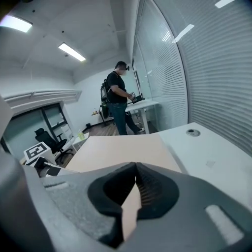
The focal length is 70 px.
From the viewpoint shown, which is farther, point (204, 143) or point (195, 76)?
point (195, 76)

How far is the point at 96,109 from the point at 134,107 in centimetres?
302.6

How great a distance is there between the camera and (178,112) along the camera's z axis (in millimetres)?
685

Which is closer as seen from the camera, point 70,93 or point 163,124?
point 163,124

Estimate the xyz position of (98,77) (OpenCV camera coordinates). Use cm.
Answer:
(-142.2, -238.6, 330.4)

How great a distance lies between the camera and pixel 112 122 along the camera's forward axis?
3.752 meters

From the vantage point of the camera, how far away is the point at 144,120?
1.404 metres

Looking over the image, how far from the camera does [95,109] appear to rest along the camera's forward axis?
11.615 ft

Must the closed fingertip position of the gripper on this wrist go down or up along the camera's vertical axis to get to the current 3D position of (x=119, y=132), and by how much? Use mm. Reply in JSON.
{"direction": "down", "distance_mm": 108}

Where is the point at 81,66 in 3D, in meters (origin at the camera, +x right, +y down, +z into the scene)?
(-2.483, -3.136, 3.115)

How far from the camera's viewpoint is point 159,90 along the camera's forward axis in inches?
40.62

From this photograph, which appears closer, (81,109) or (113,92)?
(113,92)

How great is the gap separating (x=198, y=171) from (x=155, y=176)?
17.6cm

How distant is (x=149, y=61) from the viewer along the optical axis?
3.200ft

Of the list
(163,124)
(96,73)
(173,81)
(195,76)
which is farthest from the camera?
(96,73)

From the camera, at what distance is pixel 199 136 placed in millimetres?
224

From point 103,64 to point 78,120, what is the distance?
3205 mm

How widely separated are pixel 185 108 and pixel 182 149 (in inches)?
20.63

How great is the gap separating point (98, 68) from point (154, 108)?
3578mm

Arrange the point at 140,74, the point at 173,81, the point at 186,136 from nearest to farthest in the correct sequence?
the point at 186,136, the point at 173,81, the point at 140,74

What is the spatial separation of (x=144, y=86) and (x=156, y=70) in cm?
108.0

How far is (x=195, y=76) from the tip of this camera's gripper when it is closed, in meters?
0.635

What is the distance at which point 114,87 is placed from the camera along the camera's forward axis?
48.01 inches

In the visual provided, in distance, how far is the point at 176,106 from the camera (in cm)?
69.6

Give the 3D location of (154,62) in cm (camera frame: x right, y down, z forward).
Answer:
(38.6, -93.3, 83.9)

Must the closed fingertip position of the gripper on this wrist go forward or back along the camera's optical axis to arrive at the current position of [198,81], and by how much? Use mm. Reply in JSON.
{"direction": "forward", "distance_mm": 205}

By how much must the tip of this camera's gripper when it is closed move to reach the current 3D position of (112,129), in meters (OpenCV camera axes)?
(-0.558, 0.091, 2.799)
